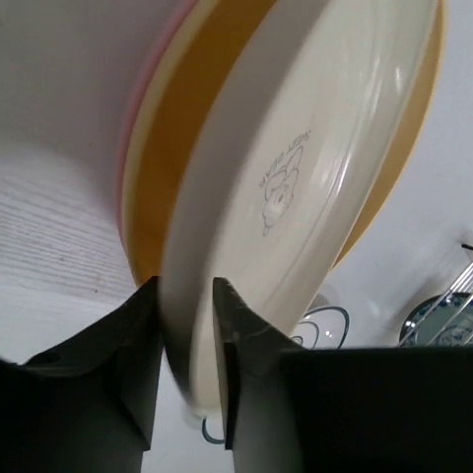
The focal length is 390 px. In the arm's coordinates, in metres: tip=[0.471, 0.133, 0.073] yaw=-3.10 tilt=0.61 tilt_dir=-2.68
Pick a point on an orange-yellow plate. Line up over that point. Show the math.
Orange-yellow plate: at (179, 148)
Going straight down, the gripper lands at: (130, 219)
Gap right in the picture: about 0.011 m
Gap up in the picture: about 0.046 m
Picture right, in the arm's axes = (cos(yaw), sin(yaw)) = (cos(-3.10), sin(-3.10)) = (-0.999, -0.042)
Picture up, in the arm's axes = (-sin(yaw), cos(yaw)) = (0.042, -0.999)
Move = gap right * picture right + gap up * picture up = 0.011 * (-0.999, -0.042) + 0.046 * (0.042, -0.999) = (-0.009, -0.046) m
Goal = tip + move = (0.471, 0.133) + (-0.009, -0.046) = (0.462, 0.087) m
Length of the move = sqrt((-0.009)^2 + (-0.046)^2) = 0.047 m
Already lined up (within 0.02 m)? 0.047 >= 0.02, so no
